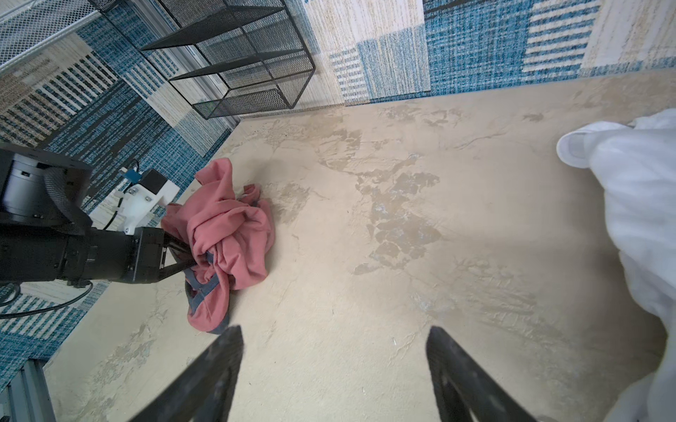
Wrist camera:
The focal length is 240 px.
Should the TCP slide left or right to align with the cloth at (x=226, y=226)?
Left.
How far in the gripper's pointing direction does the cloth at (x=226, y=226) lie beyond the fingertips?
9.1in.
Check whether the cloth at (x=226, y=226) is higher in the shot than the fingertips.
Yes.
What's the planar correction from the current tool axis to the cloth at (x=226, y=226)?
5.9in to the left and 3.4in down.
